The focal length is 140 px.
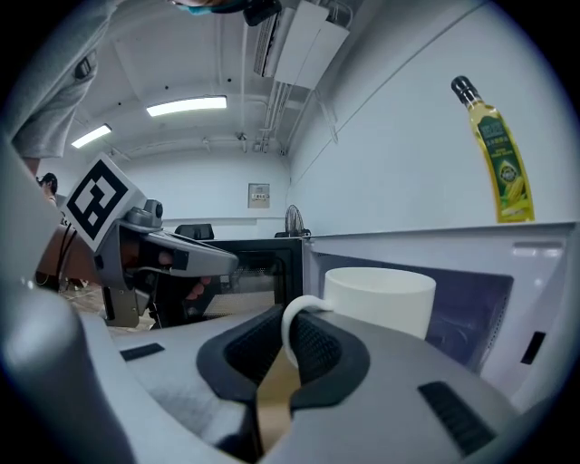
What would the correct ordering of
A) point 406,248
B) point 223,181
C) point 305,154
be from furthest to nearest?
point 223,181 → point 305,154 → point 406,248

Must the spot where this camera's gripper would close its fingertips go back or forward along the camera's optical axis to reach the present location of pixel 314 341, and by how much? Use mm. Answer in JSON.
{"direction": "back", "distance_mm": 35}

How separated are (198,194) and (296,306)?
3.044 m

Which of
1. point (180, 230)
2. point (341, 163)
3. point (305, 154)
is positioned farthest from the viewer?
point (305, 154)

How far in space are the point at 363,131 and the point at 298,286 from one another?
4.208 ft

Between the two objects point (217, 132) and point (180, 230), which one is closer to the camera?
point (180, 230)

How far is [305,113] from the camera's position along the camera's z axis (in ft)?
5.752

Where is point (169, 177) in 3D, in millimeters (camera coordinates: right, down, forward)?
(-2480, -1239, 2177)

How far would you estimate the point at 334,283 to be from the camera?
92 mm

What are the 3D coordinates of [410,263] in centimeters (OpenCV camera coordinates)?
(10.3, 2.3, 9.4)

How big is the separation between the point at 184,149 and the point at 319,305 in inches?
143.16

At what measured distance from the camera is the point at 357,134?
95.5 centimetres

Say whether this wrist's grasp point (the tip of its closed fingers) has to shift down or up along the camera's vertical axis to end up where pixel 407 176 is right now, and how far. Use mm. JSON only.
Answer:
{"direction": "up", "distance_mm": 408}

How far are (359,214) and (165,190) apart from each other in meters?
3.400

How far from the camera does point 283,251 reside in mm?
271

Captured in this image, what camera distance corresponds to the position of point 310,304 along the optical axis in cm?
9.3

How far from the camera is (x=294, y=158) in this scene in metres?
2.442

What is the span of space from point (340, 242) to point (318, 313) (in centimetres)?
11.8

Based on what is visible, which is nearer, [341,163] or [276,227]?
[341,163]

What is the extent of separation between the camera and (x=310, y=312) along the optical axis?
9.1 centimetres

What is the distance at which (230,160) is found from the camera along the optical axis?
2515 mm

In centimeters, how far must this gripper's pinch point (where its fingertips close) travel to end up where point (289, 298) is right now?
18.4

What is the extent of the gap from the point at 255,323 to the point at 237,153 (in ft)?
10.671

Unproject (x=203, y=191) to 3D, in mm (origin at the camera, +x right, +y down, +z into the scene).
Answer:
(-1714, -900, 2400)

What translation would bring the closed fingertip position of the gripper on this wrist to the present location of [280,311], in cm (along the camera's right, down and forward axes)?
(0.0, 0.4, -0.9)

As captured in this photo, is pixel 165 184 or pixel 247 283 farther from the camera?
pixel 165 184

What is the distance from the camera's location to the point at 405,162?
613 millimetres
